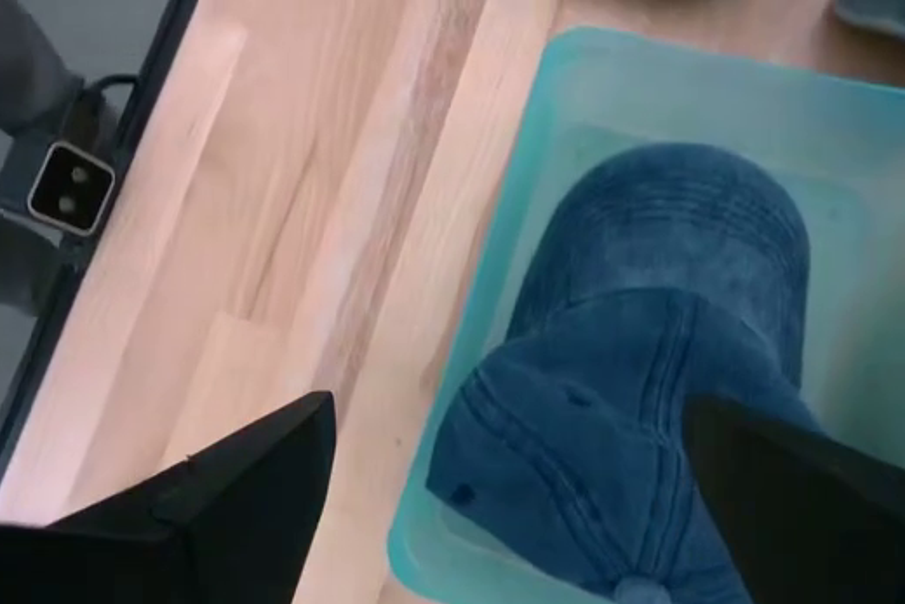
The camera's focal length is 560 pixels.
(1) Give the horizontal offset in the image from the fingertips to the blue hat at (x=660, y=315). I need it in centimetres.
Solution: About 7.5 cm right, I think.
(2) From this vantage point, how far off is the blue hat at (x=660, y=315) in centimetres?
Solution: Approximately 23.1 cm.
